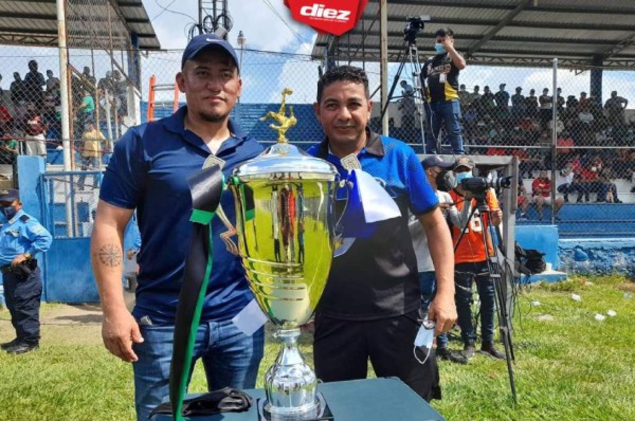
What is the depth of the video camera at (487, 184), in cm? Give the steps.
Edges: (460, 183), (510, 184)
True size ≈ 33.9 cm
Size in the image = sqrt((510 - 460)^2 + (184 - 183)^2) = 50 px
Focal length ≈ 510 px
Depth = focal length * true size / size in the image = 510 * 33.9 / 50 = 345.8 cm
